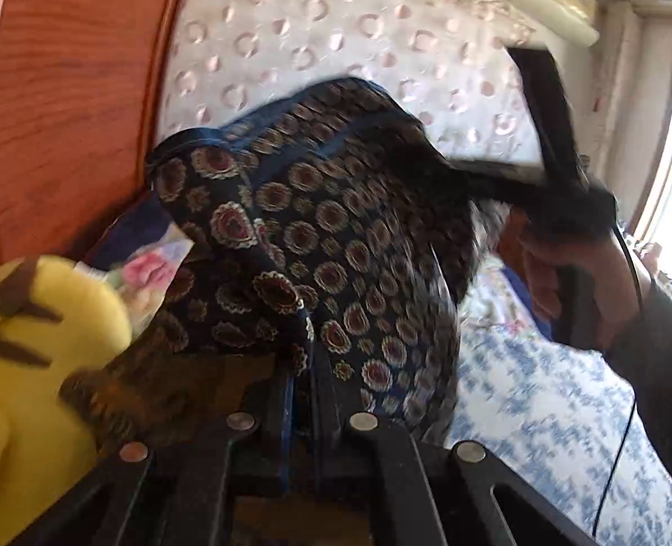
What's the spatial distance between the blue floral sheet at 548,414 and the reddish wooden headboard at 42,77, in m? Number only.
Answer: 0.88
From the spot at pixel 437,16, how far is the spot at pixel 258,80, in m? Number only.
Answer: 1.09
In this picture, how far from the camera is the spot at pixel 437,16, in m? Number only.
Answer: 1.48
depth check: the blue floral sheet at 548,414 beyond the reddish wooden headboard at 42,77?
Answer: no
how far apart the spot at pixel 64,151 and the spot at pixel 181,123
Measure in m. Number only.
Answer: 1.38
